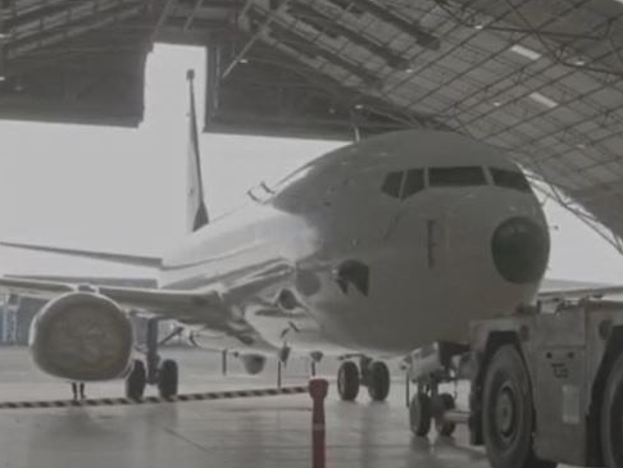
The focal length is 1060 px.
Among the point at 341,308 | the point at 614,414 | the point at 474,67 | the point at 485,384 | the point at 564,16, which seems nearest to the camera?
the point at 614,414

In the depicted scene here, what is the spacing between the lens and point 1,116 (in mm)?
36755

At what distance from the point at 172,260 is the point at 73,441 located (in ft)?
33.8

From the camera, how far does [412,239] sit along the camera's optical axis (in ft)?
36.5

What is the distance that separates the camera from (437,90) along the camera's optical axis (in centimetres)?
3676

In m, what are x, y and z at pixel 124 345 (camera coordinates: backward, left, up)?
(-14.68, 2.59, -1.55)

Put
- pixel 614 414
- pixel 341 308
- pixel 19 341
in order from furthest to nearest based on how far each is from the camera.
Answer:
pixel 19 341 > pixel 341 308 > pixel 614 414

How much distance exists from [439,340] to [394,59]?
24.3 m

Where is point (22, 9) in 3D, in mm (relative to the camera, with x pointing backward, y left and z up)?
(-29813, 8161, 6333)

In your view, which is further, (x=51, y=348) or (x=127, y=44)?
(x=127, y=44)

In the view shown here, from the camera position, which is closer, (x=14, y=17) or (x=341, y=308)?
(x=341, y=308)

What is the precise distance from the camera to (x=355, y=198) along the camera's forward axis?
12065 millimetres

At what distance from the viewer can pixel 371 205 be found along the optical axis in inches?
464

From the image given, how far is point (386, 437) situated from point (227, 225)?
6.64 meters

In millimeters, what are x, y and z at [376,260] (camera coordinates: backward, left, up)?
(-11431, -695, -289)

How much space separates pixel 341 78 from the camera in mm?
38168

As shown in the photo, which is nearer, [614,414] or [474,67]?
[614,414]

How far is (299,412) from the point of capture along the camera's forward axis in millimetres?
16242

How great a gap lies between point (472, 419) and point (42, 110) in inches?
1196

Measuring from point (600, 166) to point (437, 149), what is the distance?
28.8 meters

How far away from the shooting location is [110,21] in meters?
33.6

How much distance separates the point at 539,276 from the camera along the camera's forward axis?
34.4 feet

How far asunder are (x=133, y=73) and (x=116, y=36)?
1.99m
